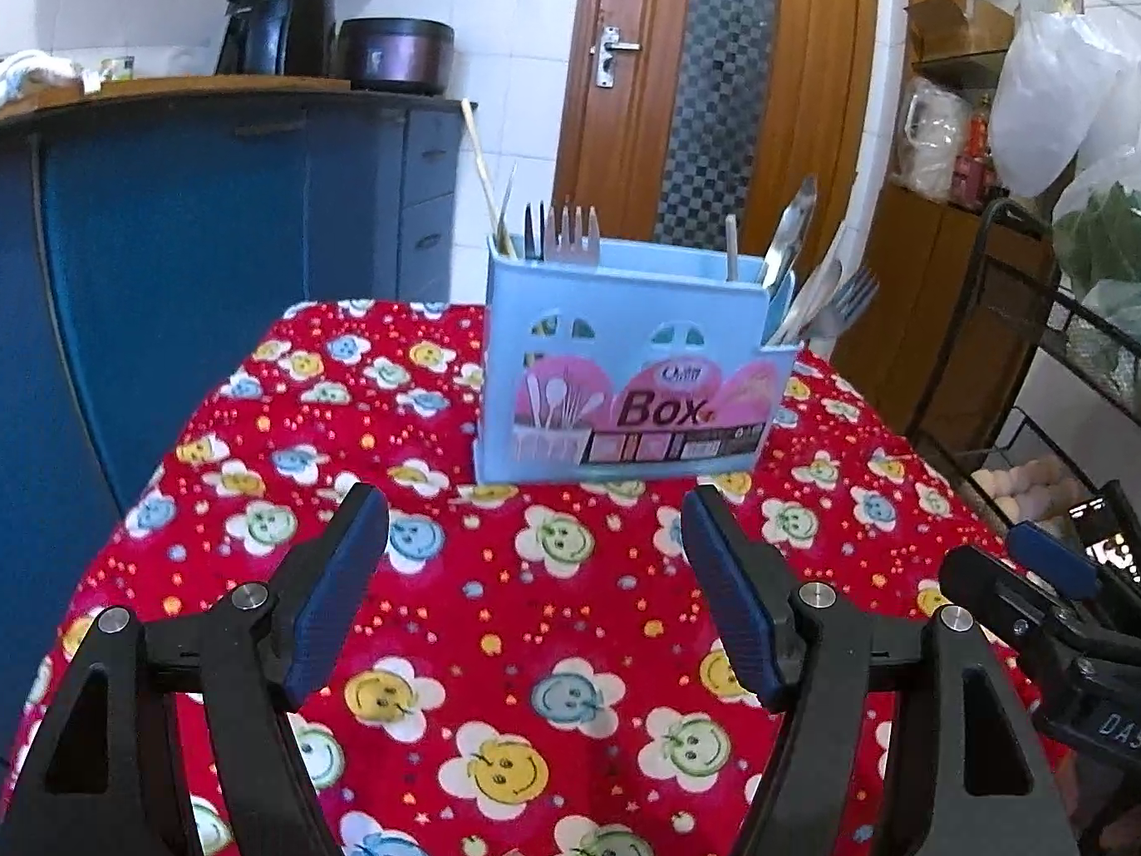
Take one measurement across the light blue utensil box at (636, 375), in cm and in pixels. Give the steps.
Real size ≈ 14.1 cm
Opposite edges: (636, 242), (636, 478)
Apparent size = 478 − 242 = 236 px
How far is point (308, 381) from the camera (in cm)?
37.8
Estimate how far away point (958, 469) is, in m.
0.39
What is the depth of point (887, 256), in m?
1.07
